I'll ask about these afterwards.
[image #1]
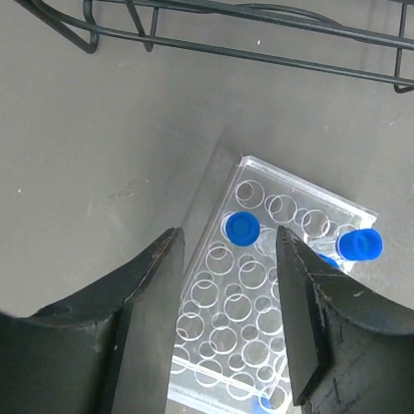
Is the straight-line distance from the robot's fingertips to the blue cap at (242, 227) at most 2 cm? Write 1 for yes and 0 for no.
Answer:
1
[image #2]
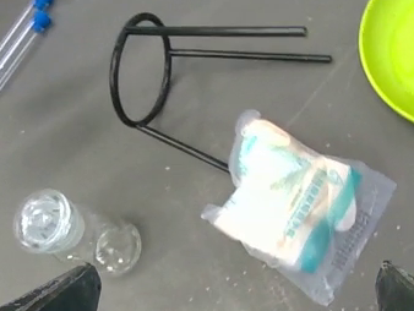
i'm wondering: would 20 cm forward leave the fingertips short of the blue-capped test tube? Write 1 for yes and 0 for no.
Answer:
1
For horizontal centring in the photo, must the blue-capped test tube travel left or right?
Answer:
Right
